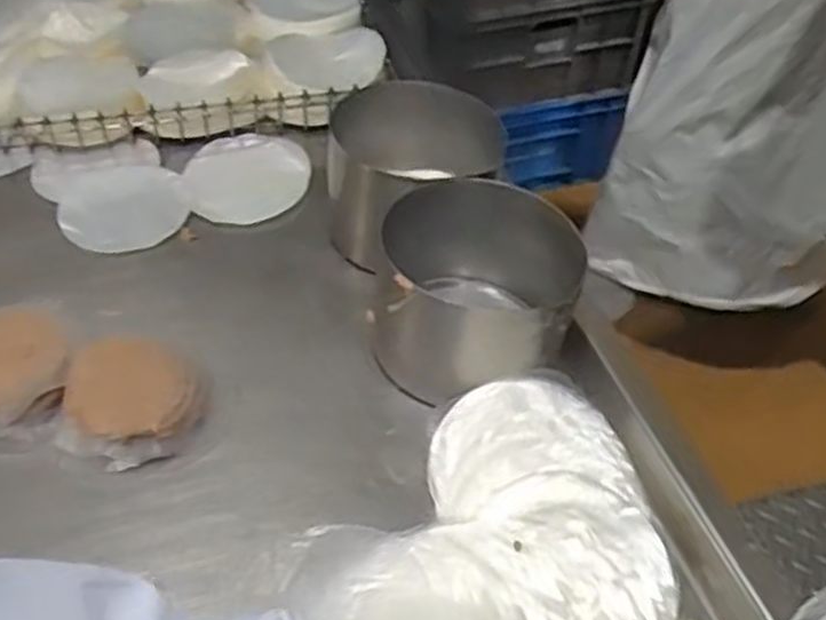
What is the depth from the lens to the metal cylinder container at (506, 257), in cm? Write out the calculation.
Edges: (439, 180), (439, 406)
Actual size across the view ≈ 16.7 cm
Size in the image = 406 - 180 = 226 px
Focal length ≈ 840 px
Depth = focal length × actual size / size in the image = 840 × 16.7 / 226 = 62.1 cm
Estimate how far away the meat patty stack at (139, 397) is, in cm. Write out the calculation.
Edges: (60, 405), (204, 404)
Actual size across the view ≈ 10.5 cm
Size in the image = √((204 - 60)² + (405 - 404)²) = 144 px
Depth = focal length × actual size / size in the image = 840 × 10.5 / 144 = 61.2 cm
